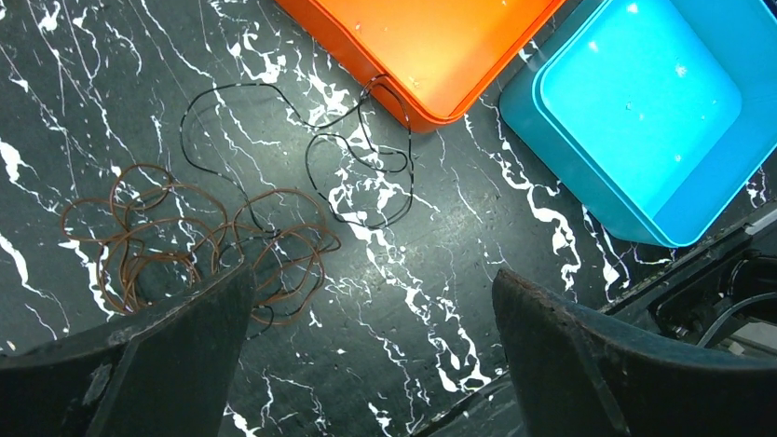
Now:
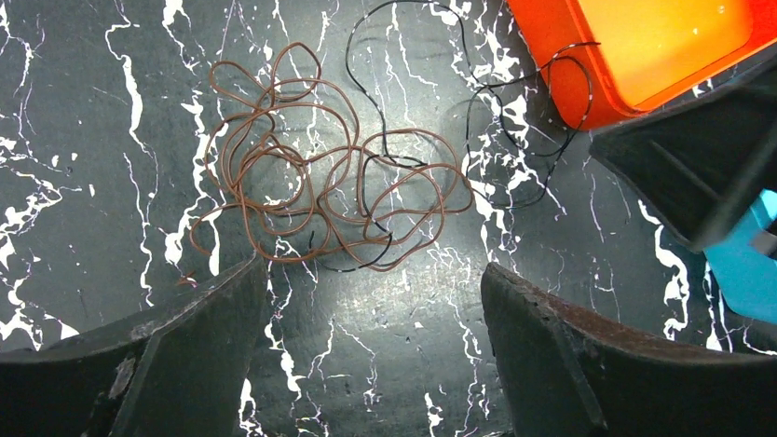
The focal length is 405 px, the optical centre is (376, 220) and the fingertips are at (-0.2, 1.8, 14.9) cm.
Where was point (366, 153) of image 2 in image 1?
[238, 226]
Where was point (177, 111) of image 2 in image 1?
[57, 252]
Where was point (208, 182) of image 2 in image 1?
[110, 301]
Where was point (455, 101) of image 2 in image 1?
[302, 150]
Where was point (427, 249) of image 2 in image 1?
[324, 286]
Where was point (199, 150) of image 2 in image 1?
[91, 277]
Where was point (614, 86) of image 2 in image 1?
[420, 104]
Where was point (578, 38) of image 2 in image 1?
[376, 70]
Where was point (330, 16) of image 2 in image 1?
[159, 117]
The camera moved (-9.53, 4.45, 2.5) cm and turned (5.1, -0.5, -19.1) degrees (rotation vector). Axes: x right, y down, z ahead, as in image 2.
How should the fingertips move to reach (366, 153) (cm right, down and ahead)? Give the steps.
Match in image 1: (238, 226)
Lens distortion: small
Without the rotation = (238, 226) rotated by (-5.1, 0.5, 19.1) degrees = (242, 217)
Parallax in x = 242 − 366 = -124 px
Pixels from centre = 242 − 376 = -134 px
Depth = (focal length × move right − pixels from centre × move ahead) / parallax = (405 × (-9.53) − (-134) × 2.5) / (-124) = (-3859.65 − (-335)) / (-124) = -3524.65 / (-124) = 28.4 cm
Right of the camera = (x − centre x) × depth / focal length = (366 − 376) × 28.4 / 405 = -0.7 cm
Down from the camera = (y − centre y) × depth / focal length = (153 − 220) × 28.4 / 405 = -4.7 cm
Offset = (right, down, depth) − fingertips = (-0.7, -4.7, 28.4) − (-0.2, 1.8, 14.9) = (-0.5, -6.5, 13.5) cm
Between the fingers? no
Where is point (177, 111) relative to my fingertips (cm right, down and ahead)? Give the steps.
Match in image 1: (57, 252)
Lens distortion: small
Without the rotation = (57, 252) rotated by (-5.1, 0.5, 19.1) degrees = (64, 182)
Parallax in x = 64 − 177 = -113 px
Pixels from centre = 64 − 376 = -312 px
Depth = (focal length × move right − pixels from centre × move ahead) / parallax = (405 × (-9.53) − (-312) × 2.5) / (-113) = (-3859.65 − (-780)) / (-113) = -3079.65 / (-113) = 27.3 cm
Right of the camera ≈ -13.6 cm
Down from the camera ≈ -7.5 cm
Offset = (right, down, depth) − fingertips = (-13.6, -7.5, 27.3) − (-0.2, 1.8, 14.9) = (-13.4, -9.3, 12.4) cm
Between the fingers? no
